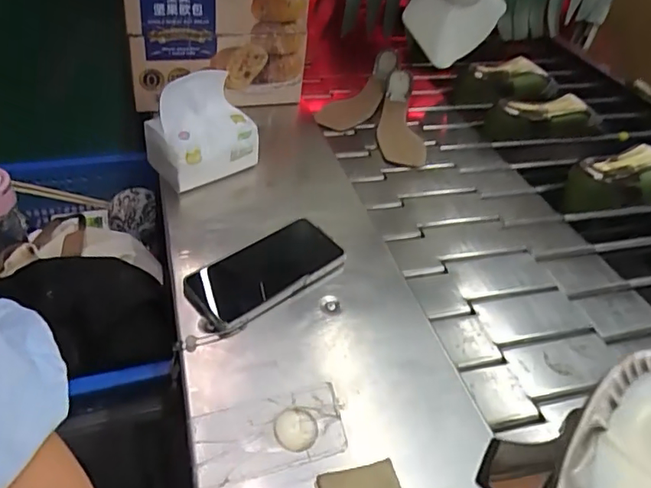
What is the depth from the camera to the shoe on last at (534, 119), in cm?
94.9
